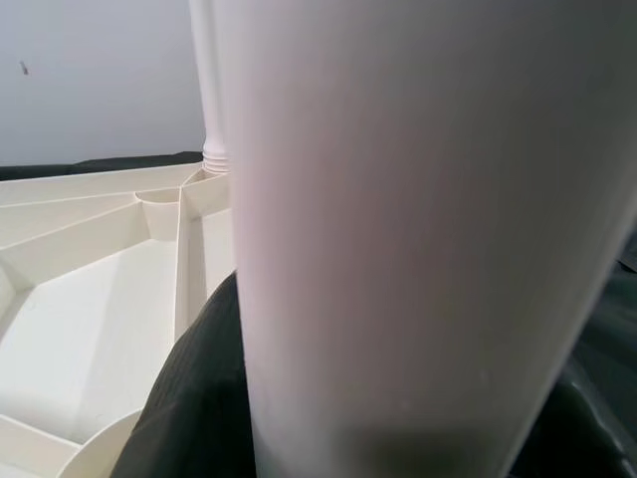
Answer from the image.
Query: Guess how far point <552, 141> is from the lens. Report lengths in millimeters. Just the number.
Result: 44
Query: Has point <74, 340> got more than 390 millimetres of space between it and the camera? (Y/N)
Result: N
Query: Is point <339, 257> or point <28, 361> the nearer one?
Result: point <339, 257>
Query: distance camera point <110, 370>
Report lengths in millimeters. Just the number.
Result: 176
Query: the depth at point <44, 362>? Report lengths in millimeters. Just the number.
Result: 189
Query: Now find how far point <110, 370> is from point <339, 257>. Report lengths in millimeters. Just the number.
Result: 168
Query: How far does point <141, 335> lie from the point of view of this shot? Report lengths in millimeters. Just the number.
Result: 195
